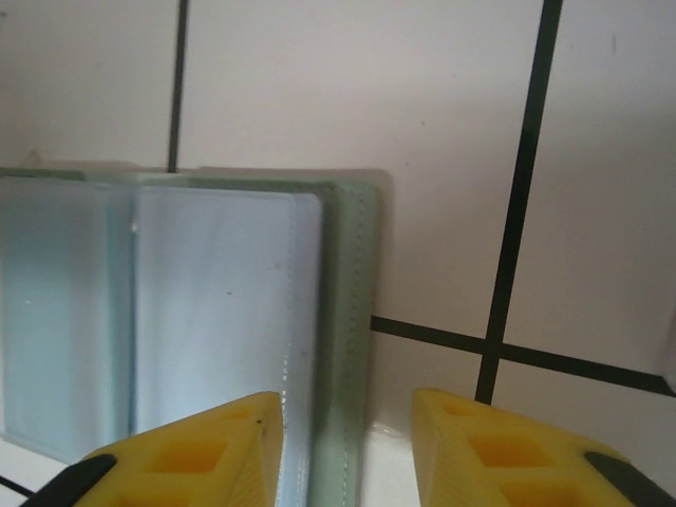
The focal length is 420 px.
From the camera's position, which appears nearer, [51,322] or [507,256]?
[507,256]

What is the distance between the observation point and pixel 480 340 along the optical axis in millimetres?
101

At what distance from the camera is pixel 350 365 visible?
111 millimetres

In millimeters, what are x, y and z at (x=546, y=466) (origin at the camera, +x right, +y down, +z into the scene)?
(31, 30, 60)

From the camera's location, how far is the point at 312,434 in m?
0.117

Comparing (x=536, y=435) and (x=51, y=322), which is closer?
(x=536, y=435)

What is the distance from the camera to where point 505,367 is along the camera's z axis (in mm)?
100

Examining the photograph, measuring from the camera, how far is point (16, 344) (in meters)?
0.158

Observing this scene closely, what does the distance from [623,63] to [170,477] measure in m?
0.113

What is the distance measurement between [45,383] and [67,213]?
65 millimetres

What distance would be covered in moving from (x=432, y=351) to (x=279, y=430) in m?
0.042

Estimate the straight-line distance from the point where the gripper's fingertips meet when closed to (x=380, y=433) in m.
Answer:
0.024

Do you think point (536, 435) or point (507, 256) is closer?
point (536, 435)

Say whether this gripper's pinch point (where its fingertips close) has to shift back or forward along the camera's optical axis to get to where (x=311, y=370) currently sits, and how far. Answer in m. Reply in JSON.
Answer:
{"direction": "forward", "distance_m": 0.021}

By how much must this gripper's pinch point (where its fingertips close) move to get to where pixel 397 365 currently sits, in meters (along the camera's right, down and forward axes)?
(0.014, -0.006, 0.016)

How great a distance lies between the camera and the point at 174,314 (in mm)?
129

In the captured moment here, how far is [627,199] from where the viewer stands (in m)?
0.088

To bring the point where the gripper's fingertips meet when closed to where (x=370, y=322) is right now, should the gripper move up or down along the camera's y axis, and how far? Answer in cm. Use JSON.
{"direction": "up", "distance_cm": 1.7}

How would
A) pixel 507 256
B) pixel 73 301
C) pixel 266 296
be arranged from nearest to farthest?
pixel 507 256
pixel 266 296
pixel 73 301

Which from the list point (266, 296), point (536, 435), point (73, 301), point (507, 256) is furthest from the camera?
point (73, 301)

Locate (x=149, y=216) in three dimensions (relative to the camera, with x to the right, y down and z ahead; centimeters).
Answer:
(-5.8, -1.3, 12.9)

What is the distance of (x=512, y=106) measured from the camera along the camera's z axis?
9.4 cm

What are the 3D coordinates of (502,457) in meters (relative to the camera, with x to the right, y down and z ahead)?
(0.029, 0.035, 0.072)

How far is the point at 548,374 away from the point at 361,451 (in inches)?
2.07

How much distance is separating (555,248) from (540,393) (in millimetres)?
34

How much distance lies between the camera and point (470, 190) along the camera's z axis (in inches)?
3.89
